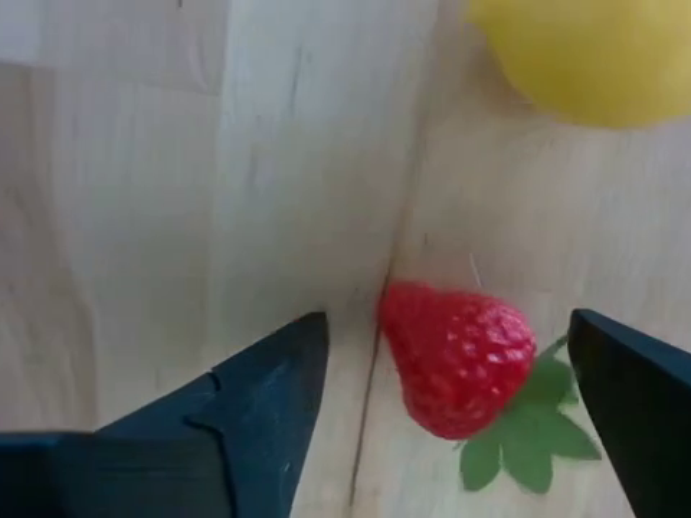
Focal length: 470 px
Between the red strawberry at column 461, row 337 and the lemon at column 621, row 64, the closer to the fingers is the red strawberry.
